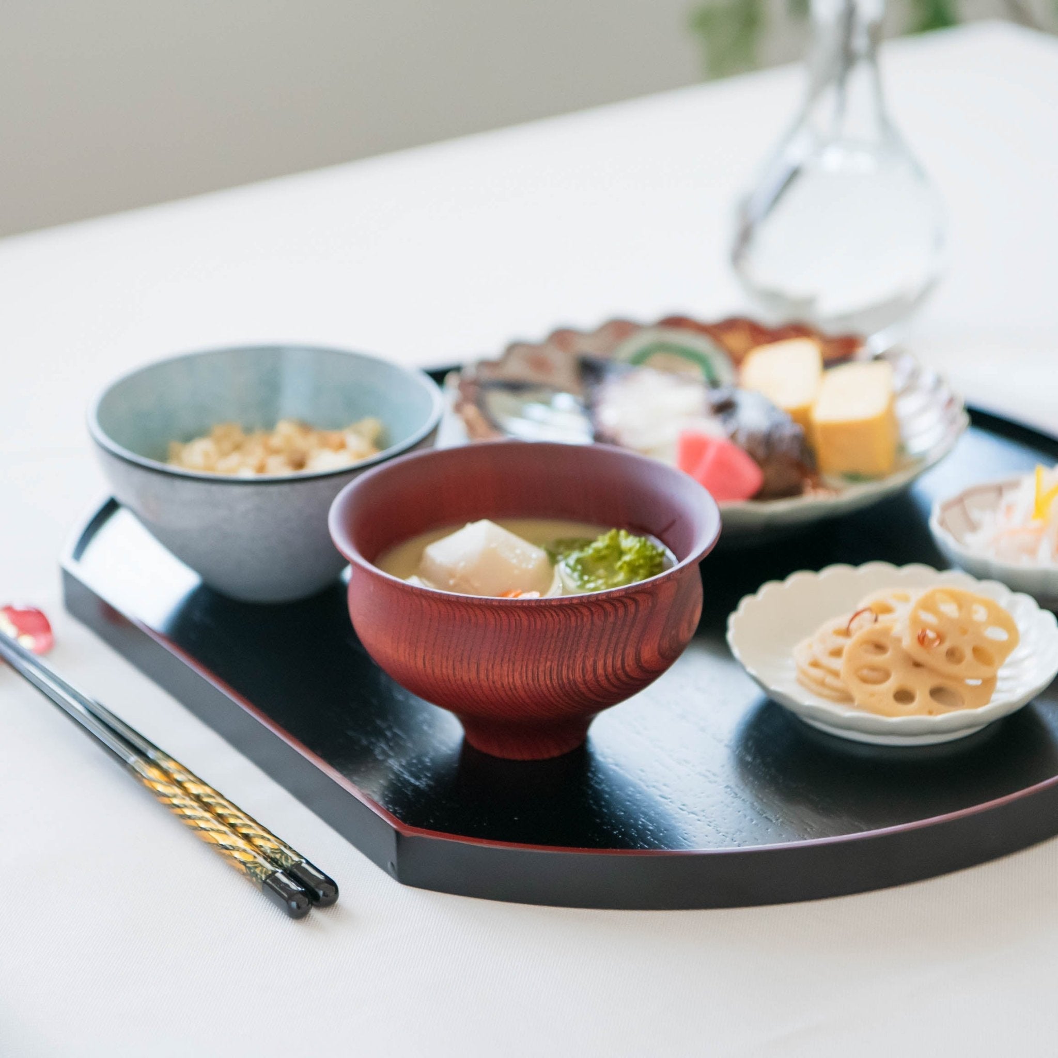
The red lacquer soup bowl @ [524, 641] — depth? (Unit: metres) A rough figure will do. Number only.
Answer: 0.62
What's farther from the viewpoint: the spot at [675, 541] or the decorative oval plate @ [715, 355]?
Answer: decorative oval plate @ [715, 355]
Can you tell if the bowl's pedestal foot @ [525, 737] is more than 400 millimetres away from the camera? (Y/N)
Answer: Y
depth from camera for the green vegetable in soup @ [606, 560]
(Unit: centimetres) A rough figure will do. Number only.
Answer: 67
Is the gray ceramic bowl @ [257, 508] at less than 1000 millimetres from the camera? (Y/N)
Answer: Y
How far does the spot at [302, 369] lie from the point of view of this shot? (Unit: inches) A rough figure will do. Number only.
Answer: 33
